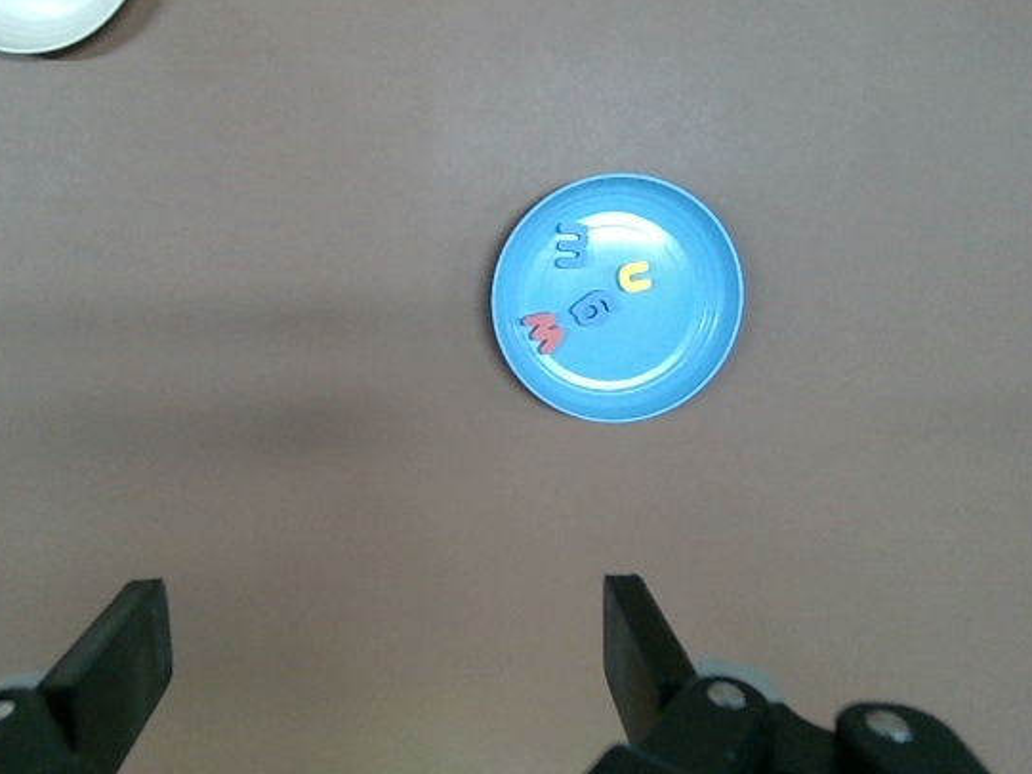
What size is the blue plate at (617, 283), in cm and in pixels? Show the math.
Actual size ≈ 19.7 cm
Edge pixels: (493, 298), (743, 298)
Size in pixels = 743 - 493 = 250 px
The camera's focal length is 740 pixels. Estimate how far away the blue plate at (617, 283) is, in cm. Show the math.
Depth = focal length * actual size / size in pixels = 740 * 19.7 / 250 = 58.3 cm
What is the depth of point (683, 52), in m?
0.575
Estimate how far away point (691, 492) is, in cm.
62.8
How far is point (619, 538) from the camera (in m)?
0.635
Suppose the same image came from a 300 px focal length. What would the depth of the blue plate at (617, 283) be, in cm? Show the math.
Depth = focal length * actual size / size in pixels = 300 * 19.7 / 250 = 23.6 cm
